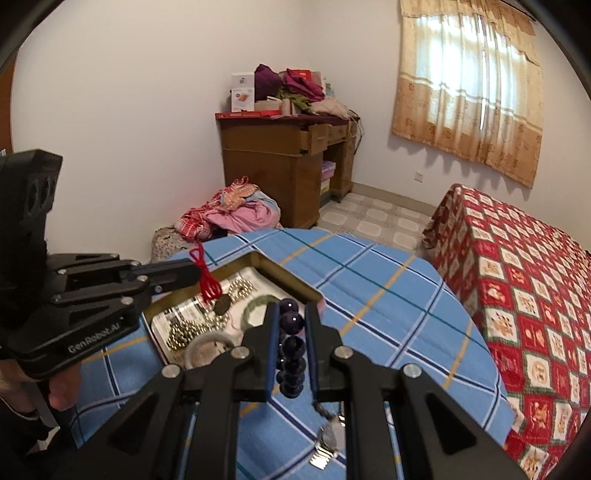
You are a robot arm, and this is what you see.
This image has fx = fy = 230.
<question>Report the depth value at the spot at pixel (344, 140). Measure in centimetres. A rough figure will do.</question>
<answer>166 centimetres</answer>
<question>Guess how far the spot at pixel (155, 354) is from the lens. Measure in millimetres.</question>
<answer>233 millimetres</answer>
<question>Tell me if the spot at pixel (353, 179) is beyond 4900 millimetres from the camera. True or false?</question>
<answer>false</answer>
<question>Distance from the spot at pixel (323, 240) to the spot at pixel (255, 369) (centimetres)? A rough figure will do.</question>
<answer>38 centimetres</answer>
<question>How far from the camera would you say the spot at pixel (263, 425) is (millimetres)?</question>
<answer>180 millimetres</answer>
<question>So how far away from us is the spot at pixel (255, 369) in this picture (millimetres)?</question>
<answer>73 millimetres</answer>
